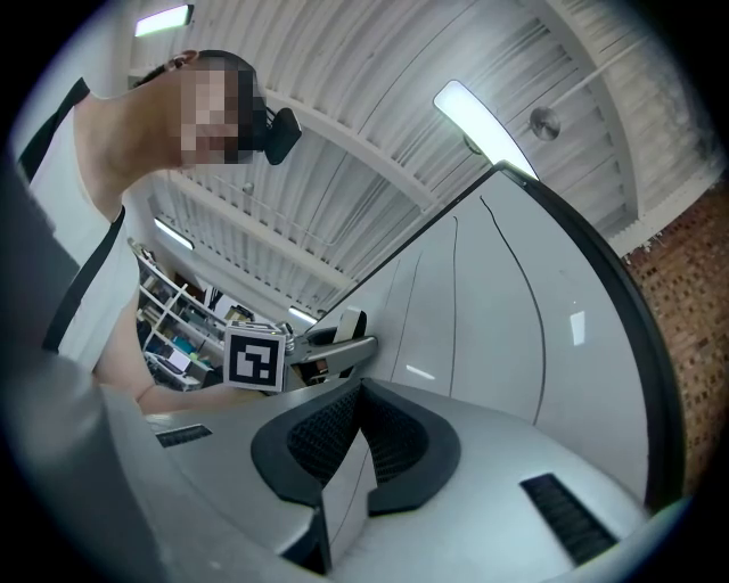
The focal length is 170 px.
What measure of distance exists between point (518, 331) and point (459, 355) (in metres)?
0.060

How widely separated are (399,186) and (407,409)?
149.8 centimetres

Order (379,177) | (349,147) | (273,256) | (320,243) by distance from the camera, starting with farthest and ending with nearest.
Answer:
(273,256) > (320,243) > (379,177) > (349,147)

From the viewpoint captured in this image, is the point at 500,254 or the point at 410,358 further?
the point at 410,358

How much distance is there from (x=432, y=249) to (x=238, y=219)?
2.679m

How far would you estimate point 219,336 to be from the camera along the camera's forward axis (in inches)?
100.38

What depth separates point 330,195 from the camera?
5.390 feet

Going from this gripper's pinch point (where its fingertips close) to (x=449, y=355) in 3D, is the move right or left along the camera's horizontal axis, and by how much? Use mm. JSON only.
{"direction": "right", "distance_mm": 96}

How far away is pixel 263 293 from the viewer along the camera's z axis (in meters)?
3.375

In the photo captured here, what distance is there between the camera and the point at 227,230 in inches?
95.10

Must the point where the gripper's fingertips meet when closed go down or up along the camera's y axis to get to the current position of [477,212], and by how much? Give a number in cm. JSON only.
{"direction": "up", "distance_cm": 17.1}

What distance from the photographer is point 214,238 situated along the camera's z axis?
2686 mm

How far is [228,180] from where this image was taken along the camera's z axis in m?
1.682

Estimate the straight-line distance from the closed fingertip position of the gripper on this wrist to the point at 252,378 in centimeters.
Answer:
12.4

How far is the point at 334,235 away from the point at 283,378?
203.1 centimetres

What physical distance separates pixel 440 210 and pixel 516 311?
1485mm

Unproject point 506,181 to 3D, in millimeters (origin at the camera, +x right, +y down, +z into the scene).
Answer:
(219, -162, 191)

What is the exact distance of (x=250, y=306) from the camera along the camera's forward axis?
11.453 ft

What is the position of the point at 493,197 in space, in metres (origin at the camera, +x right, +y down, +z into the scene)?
(0.200, -0.137, 0.206)

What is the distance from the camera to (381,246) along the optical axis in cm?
198.6

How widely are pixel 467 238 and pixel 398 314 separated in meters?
0.164

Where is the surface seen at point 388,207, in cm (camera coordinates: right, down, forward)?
(25.8, -78.3, 159.0)

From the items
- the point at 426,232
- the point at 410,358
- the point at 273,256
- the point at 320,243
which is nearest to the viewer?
the point at 410,358

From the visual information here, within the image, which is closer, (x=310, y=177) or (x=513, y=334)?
(x=513, y=334)

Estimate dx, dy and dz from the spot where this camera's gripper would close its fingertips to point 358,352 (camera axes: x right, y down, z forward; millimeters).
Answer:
(1, 33, 113)

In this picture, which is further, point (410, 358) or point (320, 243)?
point (320, 243)

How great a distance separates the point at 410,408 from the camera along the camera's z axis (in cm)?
7.1
